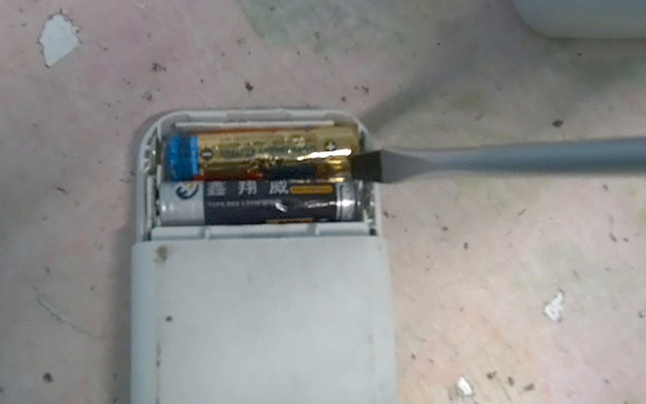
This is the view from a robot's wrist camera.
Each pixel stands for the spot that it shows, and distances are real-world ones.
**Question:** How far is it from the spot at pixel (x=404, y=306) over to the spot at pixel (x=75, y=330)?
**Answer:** 77 millimeters.

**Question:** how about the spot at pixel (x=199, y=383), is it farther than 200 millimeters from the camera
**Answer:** No.

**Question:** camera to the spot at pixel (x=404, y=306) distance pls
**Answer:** 111 millimeters.

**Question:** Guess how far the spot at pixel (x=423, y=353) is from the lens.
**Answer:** 110 millimeters.

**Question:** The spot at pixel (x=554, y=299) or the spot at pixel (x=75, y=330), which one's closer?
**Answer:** The spot at pixel (x=75, y=330).

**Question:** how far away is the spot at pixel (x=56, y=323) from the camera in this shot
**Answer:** 95 millimeters.

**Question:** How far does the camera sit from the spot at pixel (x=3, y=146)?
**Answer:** 101 millimeters.

